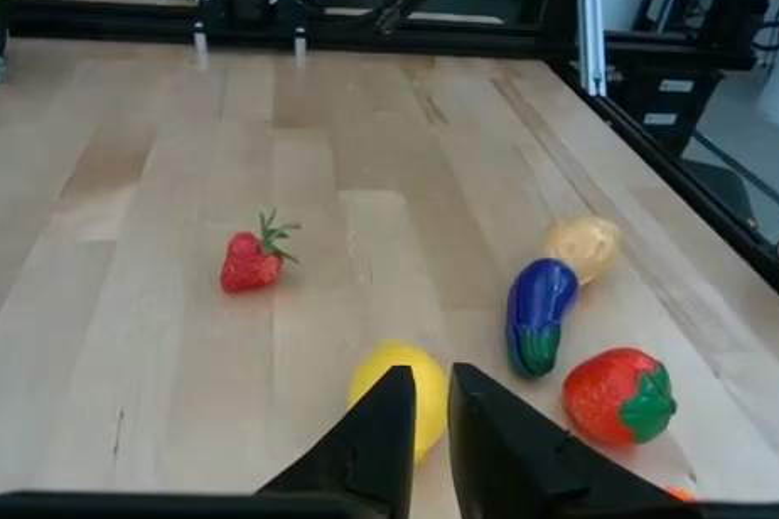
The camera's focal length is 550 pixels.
<question>With x increasing rightward in the image, would sorting the list [the eggplant located at (543, 294), the lemon located at (397, 353)] by ascending x leave it unchanged?</question>
<answer>no</answer>
<question>Listing the lemon located at (397, 353) and the eggplant located at (543, 294) by position from left to right, someone accidentally reversed the order. Which ended up last, the lemon located at (397, 353) or the eggplant located at (543, 294)?</question>
<answer>the lemon</answer>
